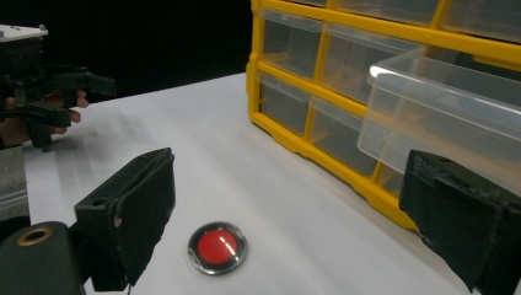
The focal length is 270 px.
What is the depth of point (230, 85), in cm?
65.9
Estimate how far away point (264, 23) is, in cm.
41.0
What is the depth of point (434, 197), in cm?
7.5
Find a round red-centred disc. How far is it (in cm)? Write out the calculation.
Position in the image: (218, 242)
Endpoints: (198, 246), (236, 246)
Span in pixels = 236 - 198 = 38 px
Physical span ≈ 4.0 cm
Depth = focal length · physical span / span in pixels = 270 · 4.0 / 38 = 28.4 cm
